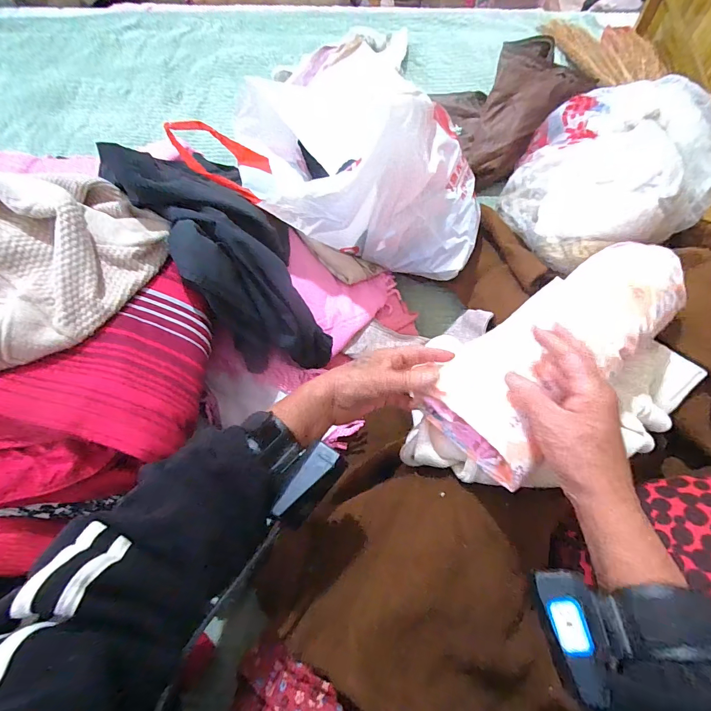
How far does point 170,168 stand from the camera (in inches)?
17.31

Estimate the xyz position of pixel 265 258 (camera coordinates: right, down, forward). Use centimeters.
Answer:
(-10.3, -11.1, 43.8)

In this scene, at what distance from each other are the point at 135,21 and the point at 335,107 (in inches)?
37.16

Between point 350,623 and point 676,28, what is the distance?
124.3 centimetres

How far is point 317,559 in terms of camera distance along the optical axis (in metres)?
0.384

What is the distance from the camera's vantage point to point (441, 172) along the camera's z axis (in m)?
0.489

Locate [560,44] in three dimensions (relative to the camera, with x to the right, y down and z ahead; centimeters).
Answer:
(43.9, -66.6, 81.9)

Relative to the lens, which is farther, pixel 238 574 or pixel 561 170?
pixel 561 170

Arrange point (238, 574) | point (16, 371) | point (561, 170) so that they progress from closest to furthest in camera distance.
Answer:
point (238, 574)
point (16, 371)
point (561, 170)

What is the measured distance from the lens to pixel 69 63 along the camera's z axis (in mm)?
968

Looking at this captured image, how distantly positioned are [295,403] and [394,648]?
0.730 ft

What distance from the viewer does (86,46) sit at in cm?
100.8

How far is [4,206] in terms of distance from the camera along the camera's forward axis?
1.225 ft

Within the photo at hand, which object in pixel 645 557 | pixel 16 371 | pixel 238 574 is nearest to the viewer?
pixel 645 557

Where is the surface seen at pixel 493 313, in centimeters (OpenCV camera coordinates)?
(20.0, -6.1, 55.3)

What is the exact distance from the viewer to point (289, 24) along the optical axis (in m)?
1.051

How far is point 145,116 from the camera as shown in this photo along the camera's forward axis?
89.7 centimetres

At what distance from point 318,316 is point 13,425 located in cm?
35.0

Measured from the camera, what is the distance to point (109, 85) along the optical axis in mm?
934

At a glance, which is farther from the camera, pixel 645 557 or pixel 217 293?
pixel 217 293

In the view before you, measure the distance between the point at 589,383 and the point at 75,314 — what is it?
455 mm

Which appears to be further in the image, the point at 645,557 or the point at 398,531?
the point at 398,531

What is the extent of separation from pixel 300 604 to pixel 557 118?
727 mm
